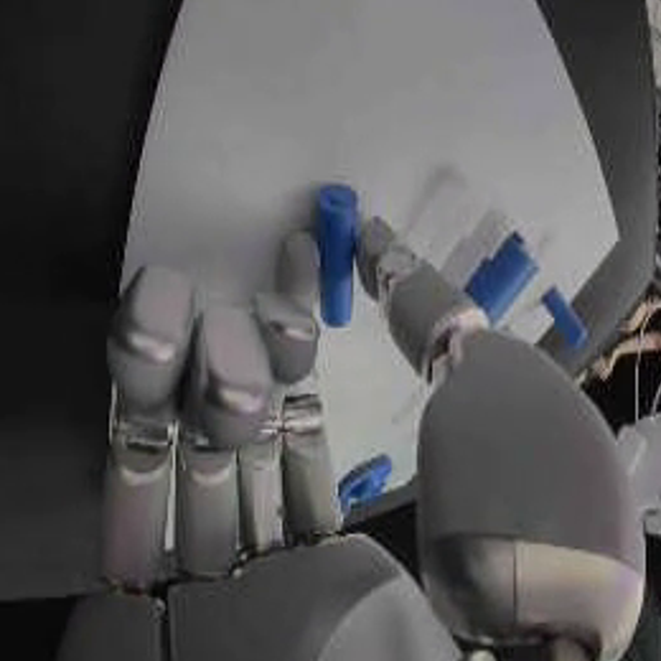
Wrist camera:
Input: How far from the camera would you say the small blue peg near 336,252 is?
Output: 12.3 cm
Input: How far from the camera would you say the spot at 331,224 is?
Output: 11.5 cm
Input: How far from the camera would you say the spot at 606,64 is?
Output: 12.8 cm
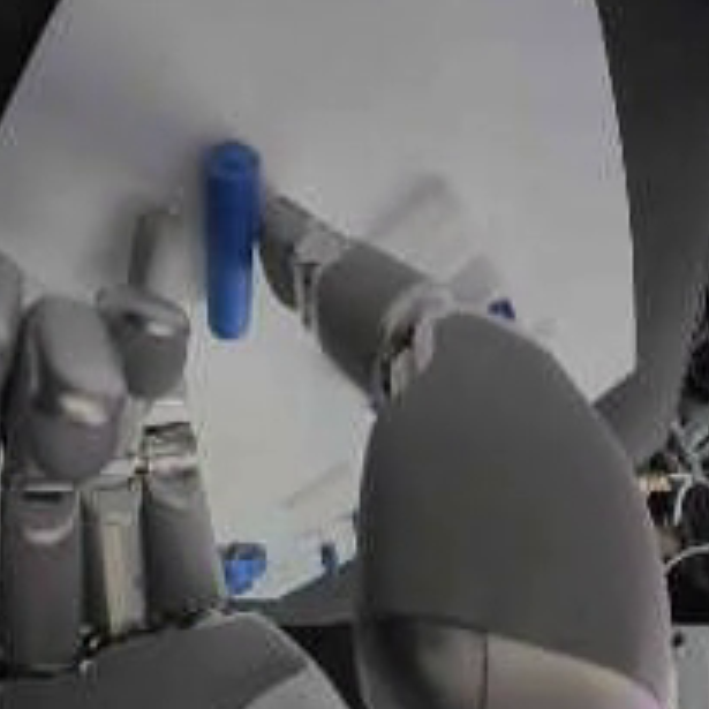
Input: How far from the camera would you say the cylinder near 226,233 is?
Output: 11.4 cm
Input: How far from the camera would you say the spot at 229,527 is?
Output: 28.1 cm
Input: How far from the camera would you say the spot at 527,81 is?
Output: 13.1 cm
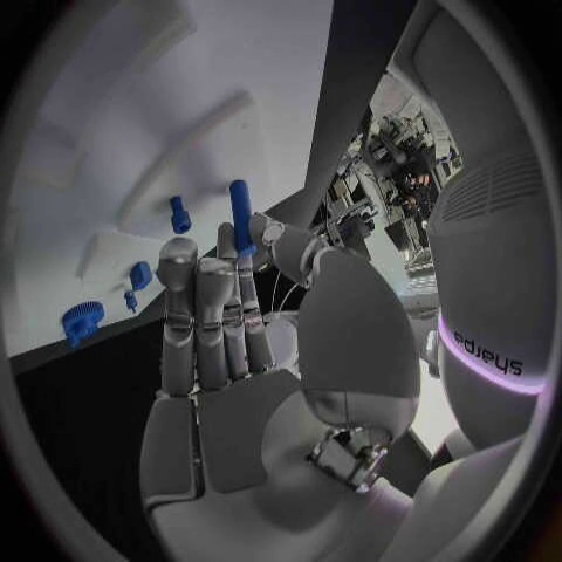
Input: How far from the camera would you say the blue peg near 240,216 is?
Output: 11.3 cm
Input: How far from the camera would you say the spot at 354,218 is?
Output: 124.3 cm
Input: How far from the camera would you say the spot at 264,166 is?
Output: 12.7 cm
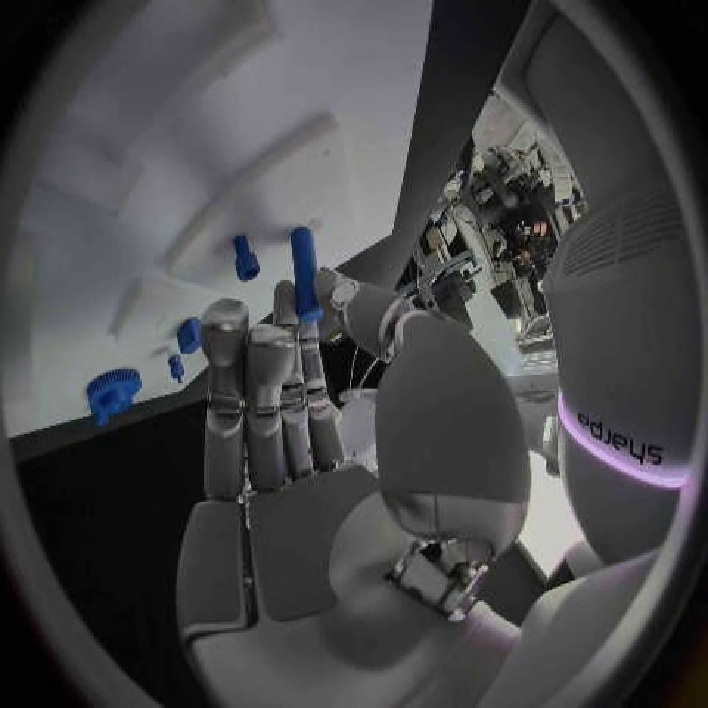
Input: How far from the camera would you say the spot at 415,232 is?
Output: 25.7 cm
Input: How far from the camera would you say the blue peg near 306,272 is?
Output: 11.6 cm
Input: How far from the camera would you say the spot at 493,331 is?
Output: 247.5 cm
